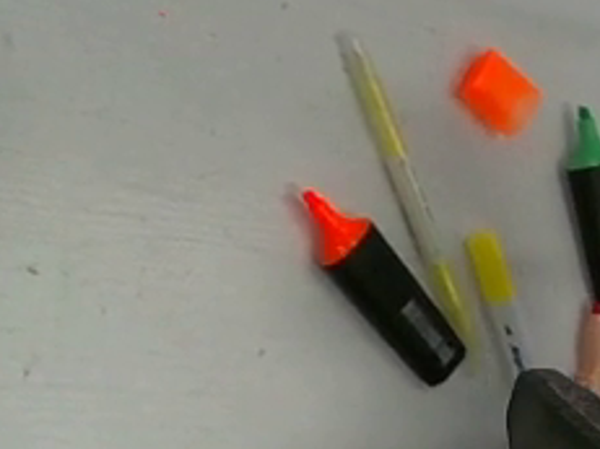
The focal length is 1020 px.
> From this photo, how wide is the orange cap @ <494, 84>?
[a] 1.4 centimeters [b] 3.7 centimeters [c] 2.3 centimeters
[b]
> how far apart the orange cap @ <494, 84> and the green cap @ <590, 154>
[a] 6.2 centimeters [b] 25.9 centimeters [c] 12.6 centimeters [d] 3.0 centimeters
[a]
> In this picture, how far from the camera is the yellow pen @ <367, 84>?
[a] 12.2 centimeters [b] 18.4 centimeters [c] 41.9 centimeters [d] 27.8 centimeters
[c]
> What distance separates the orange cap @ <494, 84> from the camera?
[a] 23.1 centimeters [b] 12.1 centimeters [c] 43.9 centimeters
[c]
